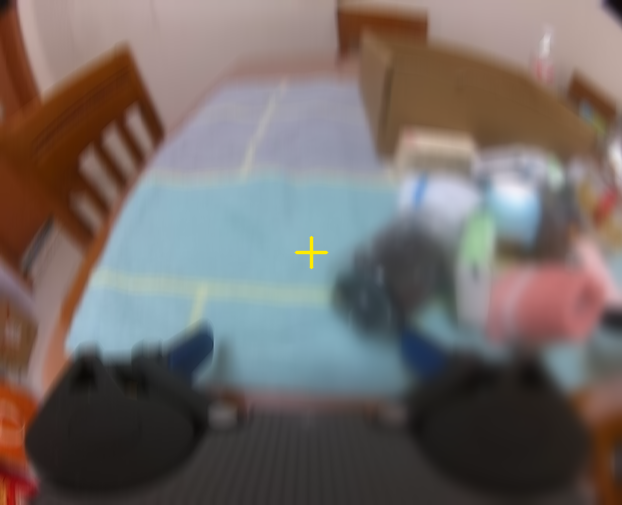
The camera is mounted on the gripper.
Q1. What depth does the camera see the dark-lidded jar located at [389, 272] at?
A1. Depth: 0.136 metres.

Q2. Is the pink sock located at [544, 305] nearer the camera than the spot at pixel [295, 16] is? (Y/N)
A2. Y

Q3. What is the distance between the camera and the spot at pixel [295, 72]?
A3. The camera is 0.482 metres from the spot at pixel [295, 72].

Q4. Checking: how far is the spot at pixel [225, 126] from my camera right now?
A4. The spot at pixel [225, 126] sits about 0.330 metres away.

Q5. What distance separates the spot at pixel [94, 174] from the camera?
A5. Looks like 1.456 metres.

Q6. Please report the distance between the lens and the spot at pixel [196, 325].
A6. It's 0.170 metres away.

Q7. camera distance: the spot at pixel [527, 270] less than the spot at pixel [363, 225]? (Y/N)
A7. Y

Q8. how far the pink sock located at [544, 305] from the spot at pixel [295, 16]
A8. I'd say 1.244 metres.

